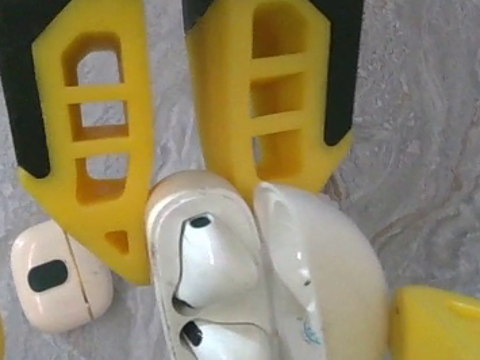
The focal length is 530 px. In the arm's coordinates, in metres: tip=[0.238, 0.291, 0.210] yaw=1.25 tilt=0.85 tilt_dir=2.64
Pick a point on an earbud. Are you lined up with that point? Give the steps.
Earbud: pixel (233, 351)
Spot straight below the gripper: (194, 314)
Error right in the picture ≈ 0.006 m
Error up in the picture ≈ -0.006 m
Picture right, in the arm's axes = (cos(yaw), sin(yaw)) = (cos(1.25), sin(1.25)) = (0.315, 0.949)
Picture up, in the arm's axes = (-sin(yaw), cos(yaw)) = (-0.949, 0.315)
Move = error right × picture right + error up × picture up = 0.006 × (0.315, 0.949) + (-0.006) × (-0.949, 0.315) = (0.008, 0.004) m
Goal = tip + move = (0.238, 0.291) + (0.008, 0.004) = (0.246, 0.295) m
Distance to move = √(0.008² + 0.004²) = 0.009 m
Lined up (within 0.02 m)? 0.009 < 0.02, so yes
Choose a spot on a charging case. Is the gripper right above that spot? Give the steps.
Charging case: pixel (317, 302)
Spot straight below the gripper: (194, 314)
Error right in the picture ≈ 0.016 m
Error up in the picture ≈ 0.002 m
Picture right, in the arm's axes = (cos(yaw), sin(yaw)) = (cos(1.25), sin(1.25)) = (0.315, 0.949)
Picture up, in the arm's axes = (-sin(yaw), cos(yaw)) = (-0.949, 0.315)
Move = error right × picture right + error up × picture up = 0.016 × (0.315, 0.949) + 0.002 × (-0.949, 0.315) = (0.003, 0.016) m
Goal = tip + move = (0.238, 0.291) + (0.003, 0.016) = (0.241, 0.307) m
Distance to move = √(0.003² + 0.016²) = 0.016 m
Lined up (within 0.02 m)? 0.016 < 0.02, so yes
